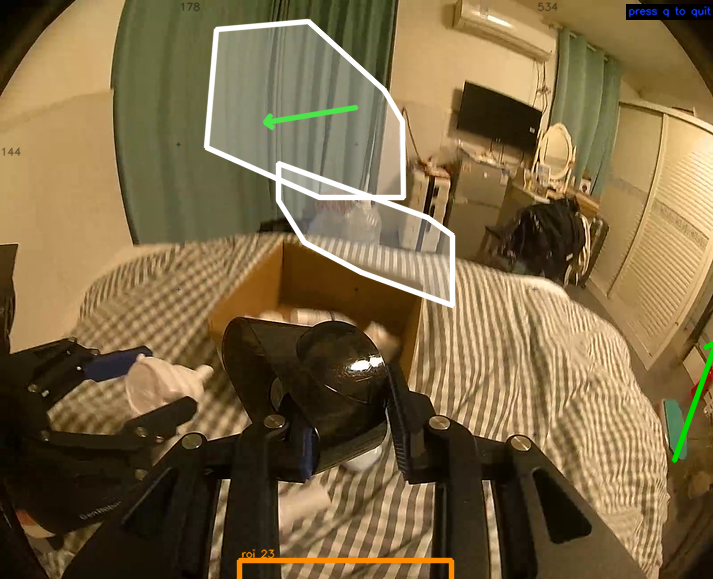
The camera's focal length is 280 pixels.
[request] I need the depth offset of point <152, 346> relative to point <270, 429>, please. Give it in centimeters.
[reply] 23.7
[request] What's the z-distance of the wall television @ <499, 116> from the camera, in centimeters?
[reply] 158.3
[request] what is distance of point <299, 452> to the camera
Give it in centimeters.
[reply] 7.0
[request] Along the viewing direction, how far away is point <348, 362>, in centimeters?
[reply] 11.2
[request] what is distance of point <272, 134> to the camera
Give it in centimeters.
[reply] 181.5
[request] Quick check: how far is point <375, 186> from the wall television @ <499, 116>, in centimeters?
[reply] 122.0
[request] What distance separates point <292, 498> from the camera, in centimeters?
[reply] 23.0
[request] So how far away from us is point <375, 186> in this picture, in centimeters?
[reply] 211.6
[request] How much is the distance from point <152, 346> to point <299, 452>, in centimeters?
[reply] 36.8
